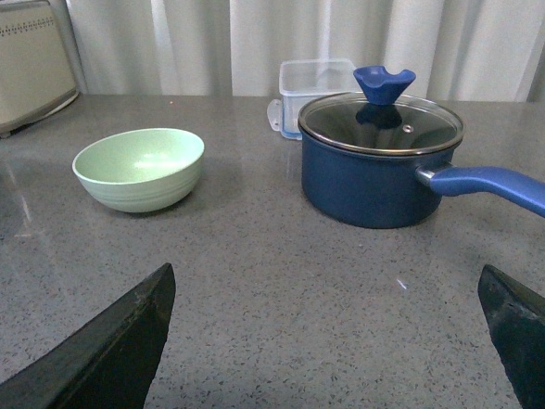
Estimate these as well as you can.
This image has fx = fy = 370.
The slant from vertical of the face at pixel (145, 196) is 16°.
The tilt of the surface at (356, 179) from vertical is 5°.
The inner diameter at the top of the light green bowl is 128 mm.
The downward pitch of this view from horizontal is 33°.
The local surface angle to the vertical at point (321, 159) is 6°.
